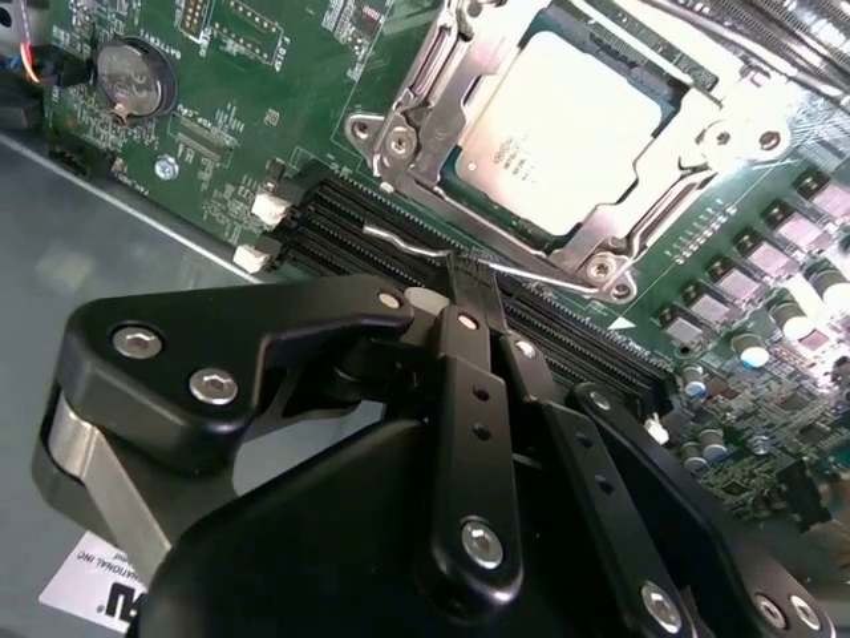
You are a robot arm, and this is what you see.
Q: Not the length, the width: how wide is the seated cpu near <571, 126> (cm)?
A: Approximately 4.4 cm.
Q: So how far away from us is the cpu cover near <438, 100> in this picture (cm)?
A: About 13.8 cm from the camera.
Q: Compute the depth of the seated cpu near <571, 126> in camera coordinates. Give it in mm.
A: 135 mm or so.
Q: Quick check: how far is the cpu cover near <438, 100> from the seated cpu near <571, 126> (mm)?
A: Estimated: 35 mm.
